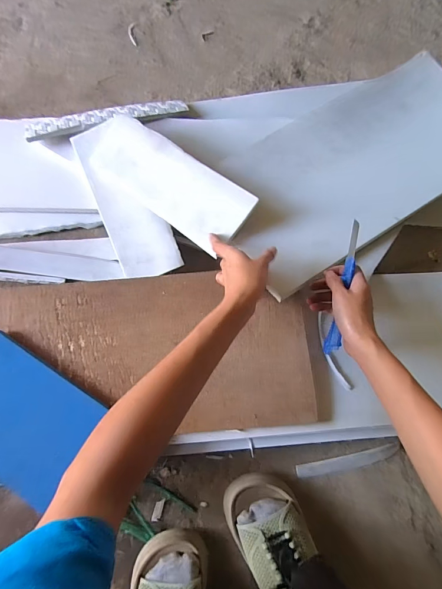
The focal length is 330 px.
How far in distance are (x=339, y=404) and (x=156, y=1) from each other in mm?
878

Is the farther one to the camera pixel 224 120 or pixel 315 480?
pixel 224 120

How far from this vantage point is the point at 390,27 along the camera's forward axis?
2.270 ft

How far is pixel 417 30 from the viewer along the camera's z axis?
2.265ft

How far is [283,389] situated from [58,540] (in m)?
0.320

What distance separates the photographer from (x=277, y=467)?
51.4 centimetres

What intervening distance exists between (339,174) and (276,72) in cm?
29.0

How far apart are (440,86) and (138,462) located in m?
0.794

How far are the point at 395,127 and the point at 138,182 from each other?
0.463 metres

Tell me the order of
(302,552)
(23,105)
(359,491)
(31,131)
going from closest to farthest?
(302,552), (359,491), (31,131), (23,105)

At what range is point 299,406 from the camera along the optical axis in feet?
1.478

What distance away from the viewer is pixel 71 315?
0.480 m

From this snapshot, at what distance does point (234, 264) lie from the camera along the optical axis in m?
0.396

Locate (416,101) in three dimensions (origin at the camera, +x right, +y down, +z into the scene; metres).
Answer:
(0.360, -0.355, 0.605)

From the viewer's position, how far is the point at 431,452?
11.52 inches

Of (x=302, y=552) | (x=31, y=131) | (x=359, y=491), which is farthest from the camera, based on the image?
(x=31, y=131)

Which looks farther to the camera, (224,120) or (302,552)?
(224,120)

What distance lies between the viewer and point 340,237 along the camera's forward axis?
488 mm

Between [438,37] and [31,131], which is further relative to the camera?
[438,37]

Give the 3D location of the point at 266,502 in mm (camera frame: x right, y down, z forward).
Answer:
(66, 302, 477)

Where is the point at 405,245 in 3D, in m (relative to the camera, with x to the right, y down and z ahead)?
(0.339, -0.091, 0.604)

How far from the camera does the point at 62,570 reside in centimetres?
18.4

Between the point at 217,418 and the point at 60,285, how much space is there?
29.8 centimetres
